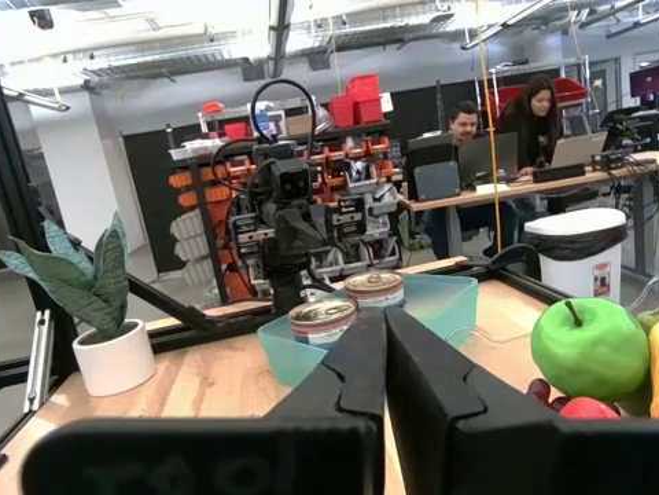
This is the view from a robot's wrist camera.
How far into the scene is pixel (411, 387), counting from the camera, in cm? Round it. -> Depth: 8 cm.
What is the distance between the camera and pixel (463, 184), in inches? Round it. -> 94 in, roughly.
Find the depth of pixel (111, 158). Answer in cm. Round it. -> About 488 cm from the camera.
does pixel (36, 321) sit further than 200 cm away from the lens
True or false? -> false
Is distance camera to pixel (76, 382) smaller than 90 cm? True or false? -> true
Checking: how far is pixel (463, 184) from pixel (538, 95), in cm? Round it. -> 86 cm or so.
